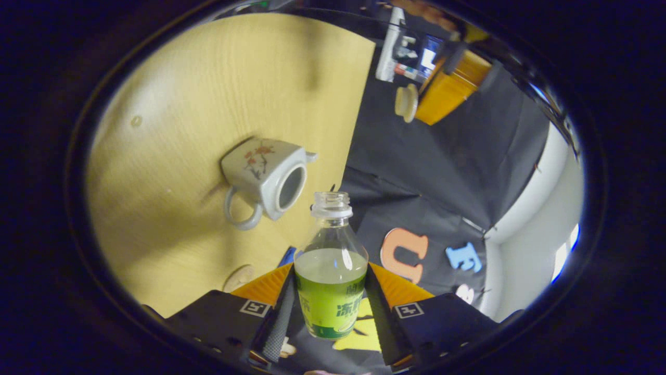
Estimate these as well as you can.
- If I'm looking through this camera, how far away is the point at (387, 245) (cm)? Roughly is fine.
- I'd estimate 74 cm.
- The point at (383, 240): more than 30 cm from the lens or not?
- yes
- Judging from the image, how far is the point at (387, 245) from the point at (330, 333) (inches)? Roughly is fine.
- Somewhere around 26 in.
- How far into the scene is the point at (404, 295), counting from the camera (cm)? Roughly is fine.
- About 8 cm from the camera.
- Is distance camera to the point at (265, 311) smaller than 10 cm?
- yes
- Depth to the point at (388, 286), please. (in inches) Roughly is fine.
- 4 in, roughly.
